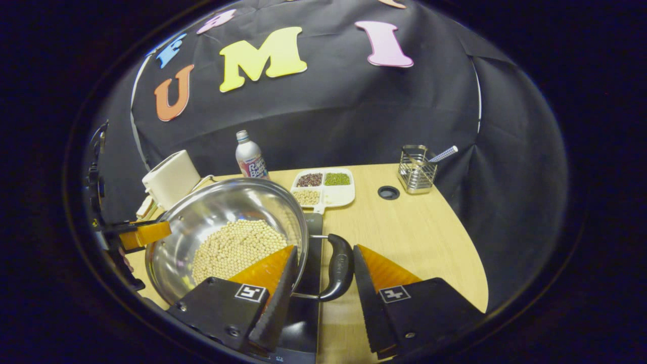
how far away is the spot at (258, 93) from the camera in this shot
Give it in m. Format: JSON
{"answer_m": 0.499}
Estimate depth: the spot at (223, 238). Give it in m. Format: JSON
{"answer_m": 0.225}
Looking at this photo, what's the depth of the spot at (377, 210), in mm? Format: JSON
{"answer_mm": 337}
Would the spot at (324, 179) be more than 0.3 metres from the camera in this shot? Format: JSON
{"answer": true}
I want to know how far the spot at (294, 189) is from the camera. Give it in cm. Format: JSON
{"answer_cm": 42.3}
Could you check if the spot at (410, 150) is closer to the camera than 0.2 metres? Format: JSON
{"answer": false}
